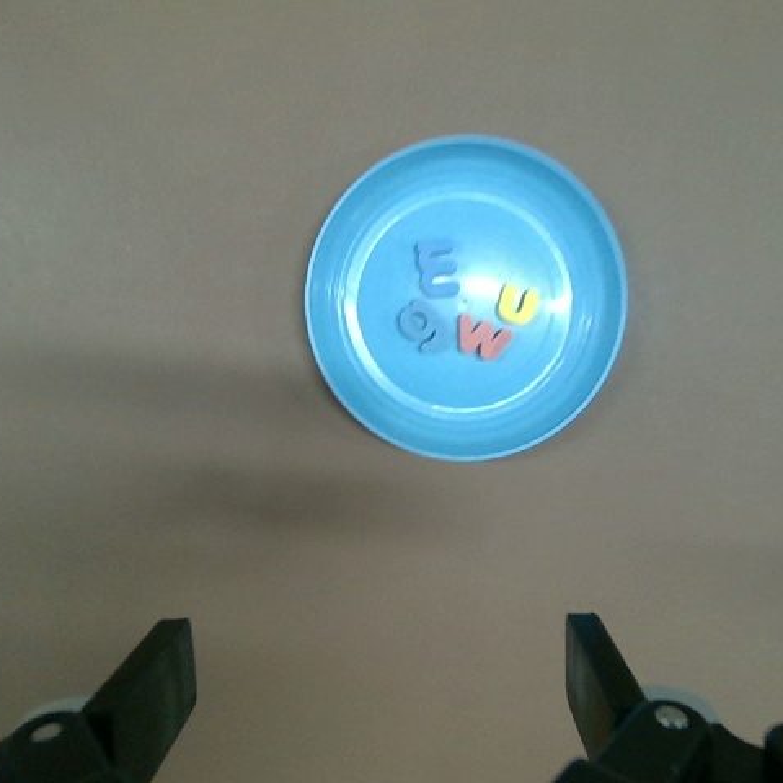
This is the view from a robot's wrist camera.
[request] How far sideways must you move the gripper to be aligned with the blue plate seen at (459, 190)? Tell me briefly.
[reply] Around 3.6 centimetres right.
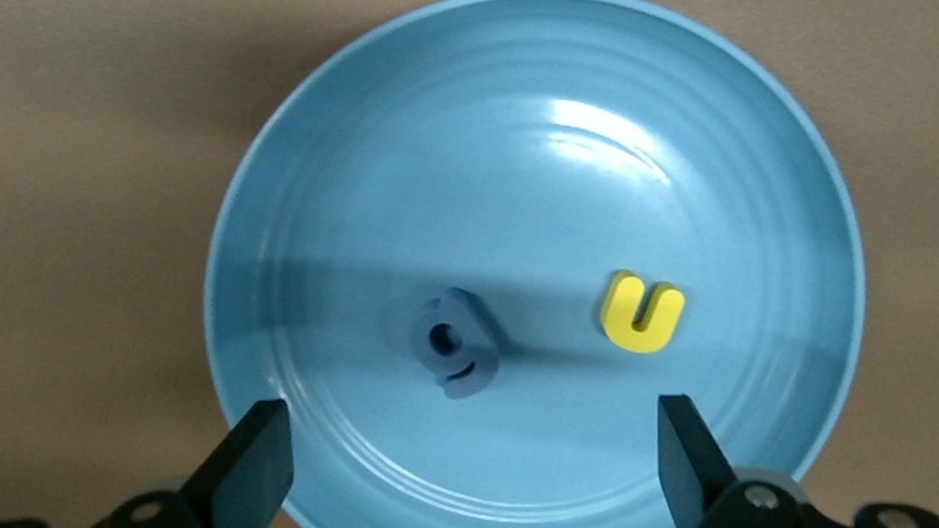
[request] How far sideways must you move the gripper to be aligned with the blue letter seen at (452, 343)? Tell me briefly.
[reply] Around 1.0 centimetres left.
